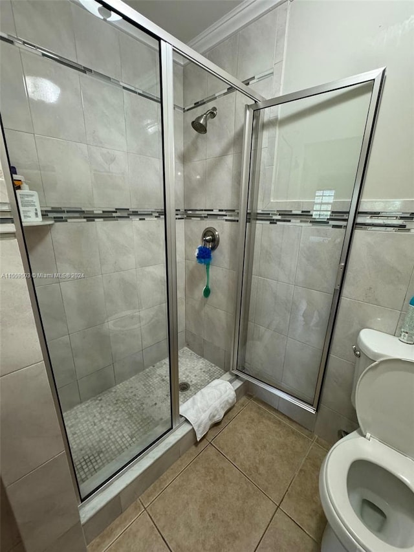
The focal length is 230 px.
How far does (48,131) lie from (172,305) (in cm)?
104

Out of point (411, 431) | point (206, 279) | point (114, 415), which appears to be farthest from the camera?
point (206, 279)

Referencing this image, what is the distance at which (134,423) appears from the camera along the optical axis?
1368 millimetres

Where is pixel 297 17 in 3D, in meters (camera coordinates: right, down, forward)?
(0.44, -1.27, 1.11)

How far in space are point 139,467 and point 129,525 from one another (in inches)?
7.9

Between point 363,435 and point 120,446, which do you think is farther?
point 120,446

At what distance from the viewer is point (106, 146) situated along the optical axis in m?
1.31

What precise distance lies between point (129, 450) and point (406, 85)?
2.08 m

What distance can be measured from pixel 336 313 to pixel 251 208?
80cm

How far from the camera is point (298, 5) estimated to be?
1097 mm

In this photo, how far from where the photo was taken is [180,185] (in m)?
1.77

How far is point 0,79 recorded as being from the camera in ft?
3.10

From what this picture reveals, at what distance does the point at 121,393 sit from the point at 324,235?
1.66 m

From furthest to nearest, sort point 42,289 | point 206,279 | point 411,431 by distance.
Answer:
point 206,279 > point 42,289 > point 411,431

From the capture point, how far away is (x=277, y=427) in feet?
4.82

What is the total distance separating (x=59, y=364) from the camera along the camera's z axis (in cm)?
123

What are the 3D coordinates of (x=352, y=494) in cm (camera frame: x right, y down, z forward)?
(61, 92, 95)

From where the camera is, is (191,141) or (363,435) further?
(191,141)

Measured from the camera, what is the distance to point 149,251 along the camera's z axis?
1512mm

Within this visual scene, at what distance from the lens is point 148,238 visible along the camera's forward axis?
4.94 feet

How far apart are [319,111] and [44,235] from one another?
153 centimetres

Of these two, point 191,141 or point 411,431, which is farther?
point 191,141

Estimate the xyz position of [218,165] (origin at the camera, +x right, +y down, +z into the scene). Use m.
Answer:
(0.08, -0.76, 1.56)
